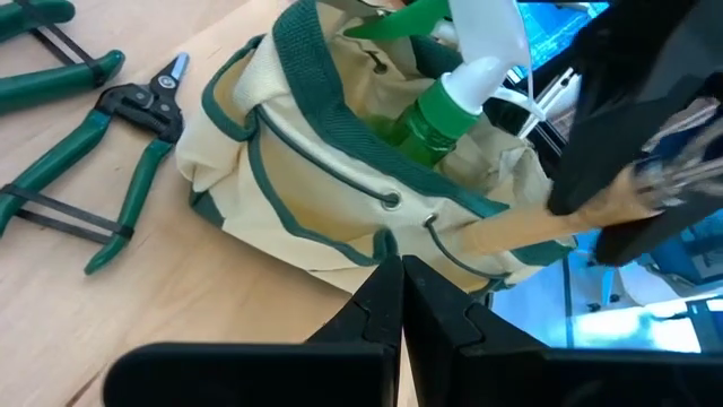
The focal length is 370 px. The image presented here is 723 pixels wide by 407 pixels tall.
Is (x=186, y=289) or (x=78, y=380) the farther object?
(x=186, y=289)

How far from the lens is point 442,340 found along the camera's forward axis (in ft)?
0.213

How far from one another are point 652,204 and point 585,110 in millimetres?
40

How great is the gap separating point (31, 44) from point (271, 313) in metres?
0.206

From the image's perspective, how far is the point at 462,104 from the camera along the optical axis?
6.68 inches

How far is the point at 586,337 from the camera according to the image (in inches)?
87.00

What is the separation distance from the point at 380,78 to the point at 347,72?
18 mm

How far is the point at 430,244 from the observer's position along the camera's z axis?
170 millimetres

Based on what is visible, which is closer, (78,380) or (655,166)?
(655,166)

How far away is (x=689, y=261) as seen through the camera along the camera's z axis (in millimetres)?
2198

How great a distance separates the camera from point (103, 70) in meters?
0.211

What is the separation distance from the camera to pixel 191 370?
0.116 feet

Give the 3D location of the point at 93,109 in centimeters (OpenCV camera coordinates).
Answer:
(-15.2, -5.5, 20.3)

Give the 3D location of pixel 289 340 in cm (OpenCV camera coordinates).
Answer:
(-4.9, 8.6, 23.6)

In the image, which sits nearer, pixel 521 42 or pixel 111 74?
pixel 521 42

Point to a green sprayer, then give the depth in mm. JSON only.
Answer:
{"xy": [435, 113], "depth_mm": 175}

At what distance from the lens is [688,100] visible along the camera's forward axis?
0.338 feet

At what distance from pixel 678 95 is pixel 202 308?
8.92 inches
